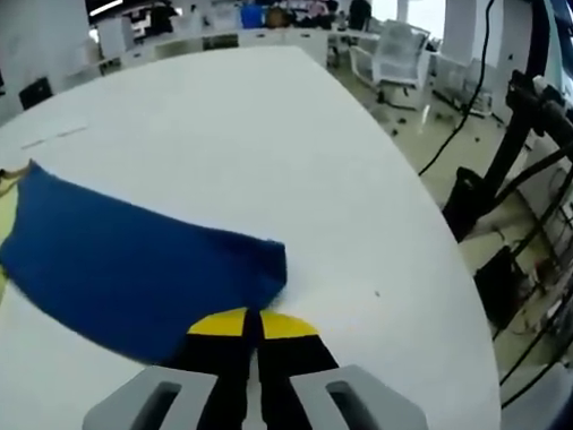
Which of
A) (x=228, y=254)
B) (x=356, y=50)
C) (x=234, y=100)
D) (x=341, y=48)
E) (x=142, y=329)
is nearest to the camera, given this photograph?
(x=142, y=329)

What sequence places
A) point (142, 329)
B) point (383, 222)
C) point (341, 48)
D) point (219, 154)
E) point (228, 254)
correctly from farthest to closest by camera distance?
point (341, 48)
point (219, 154)
point (383, 222)
point (228, 254)
point (142, 329)

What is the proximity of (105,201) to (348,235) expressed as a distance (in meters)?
0.21

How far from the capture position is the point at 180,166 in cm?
21.1

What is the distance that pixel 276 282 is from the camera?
13.5cm

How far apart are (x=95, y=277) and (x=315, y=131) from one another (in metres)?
0.26

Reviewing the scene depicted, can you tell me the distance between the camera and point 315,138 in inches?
9.82

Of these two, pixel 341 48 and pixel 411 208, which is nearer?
pixel 411 208

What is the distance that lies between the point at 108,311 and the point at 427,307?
0.650 ft

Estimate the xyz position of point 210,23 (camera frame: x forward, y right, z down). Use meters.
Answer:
(1.591, -0.630, -1.759)

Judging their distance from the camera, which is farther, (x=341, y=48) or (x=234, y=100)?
(x=341, y=48)

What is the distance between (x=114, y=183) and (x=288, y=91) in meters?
0.30

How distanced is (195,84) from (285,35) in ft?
5.97

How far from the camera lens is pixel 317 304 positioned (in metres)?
0.13

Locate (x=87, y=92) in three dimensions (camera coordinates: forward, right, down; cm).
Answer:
(51.9, -65.3, -41.7)

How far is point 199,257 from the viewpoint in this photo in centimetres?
14.4

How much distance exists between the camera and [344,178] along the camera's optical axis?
204 mm

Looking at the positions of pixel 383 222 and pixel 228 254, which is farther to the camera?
pixel 383 222

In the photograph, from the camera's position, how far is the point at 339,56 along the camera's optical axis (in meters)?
3.85

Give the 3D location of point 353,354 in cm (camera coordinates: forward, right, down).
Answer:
(10.8, 3.8, 7.3)

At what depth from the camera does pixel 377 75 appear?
1479 millimetres

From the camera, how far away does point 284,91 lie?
359 millimetres

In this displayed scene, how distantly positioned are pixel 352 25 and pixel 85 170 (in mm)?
4476
